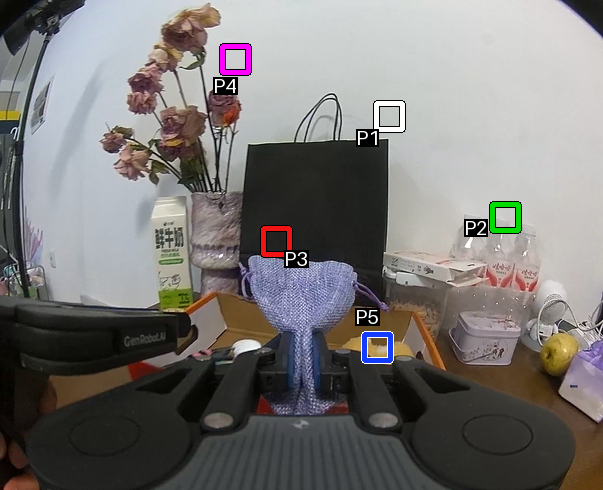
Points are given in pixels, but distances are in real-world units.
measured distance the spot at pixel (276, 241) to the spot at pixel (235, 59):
48.3 cm
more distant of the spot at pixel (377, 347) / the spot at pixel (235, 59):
the spot at pixel (235, 59)
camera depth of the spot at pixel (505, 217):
41.8 cm
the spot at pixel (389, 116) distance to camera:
45.6 cm
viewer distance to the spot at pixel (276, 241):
46.8 cm
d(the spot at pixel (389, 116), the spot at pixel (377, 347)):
41.4 cm
